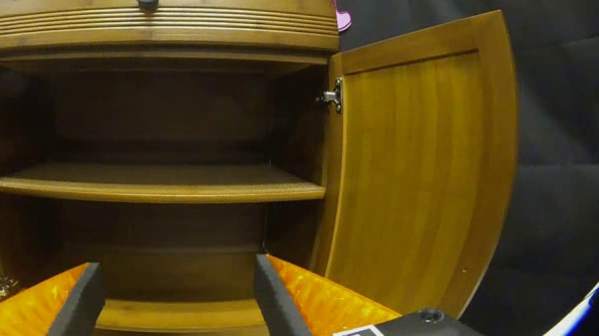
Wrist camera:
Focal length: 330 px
| viewer distance to the surface at (37, 14) | 28.3 cm |
| the surface at (181, 107) distance to camera | 76.8 cm |
| depth at the surface at (164, 199) | 43.9 cm |
| distance camera to the surface at (355, 103) | 45.7 cm |
| estimated 3D distance, the surface at (37, 14) to the surface at (181, 107) | 49.1 cm |
| measured depth of the surface at (205, 261) | 82.4 cm |
| the surface at (219, 290) depth value | 68.9 cm |
| the surface at (387, 138) camera distance | 40.9 cm |
